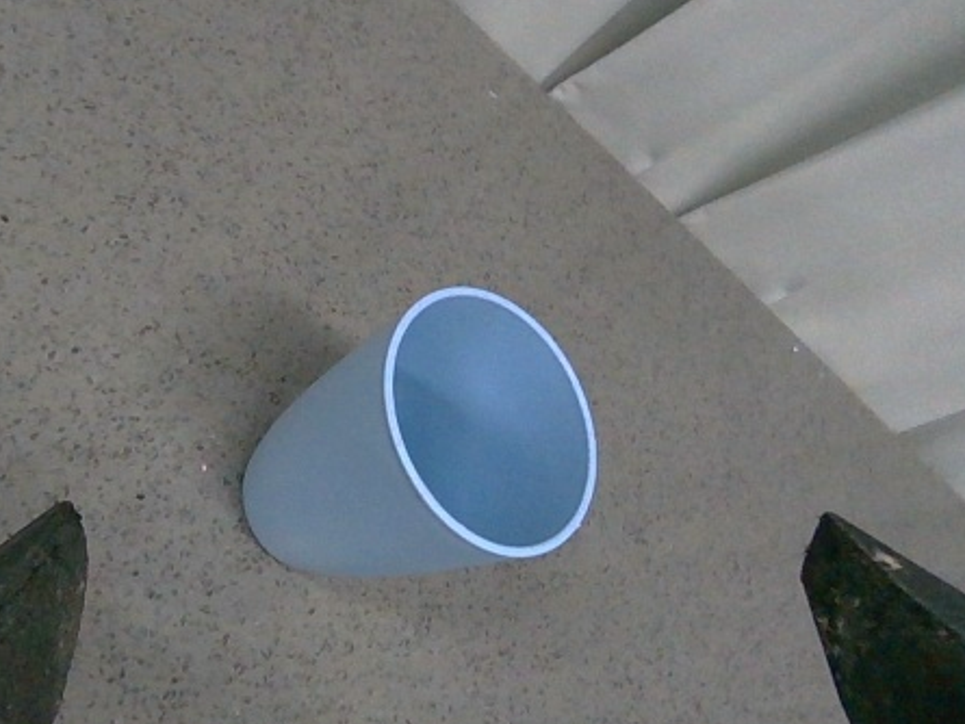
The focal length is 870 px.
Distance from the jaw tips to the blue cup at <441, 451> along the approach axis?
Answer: 17 centimetres
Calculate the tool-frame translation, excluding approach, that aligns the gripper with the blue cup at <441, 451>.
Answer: 2 centimetres to the right and 10 centimetres down
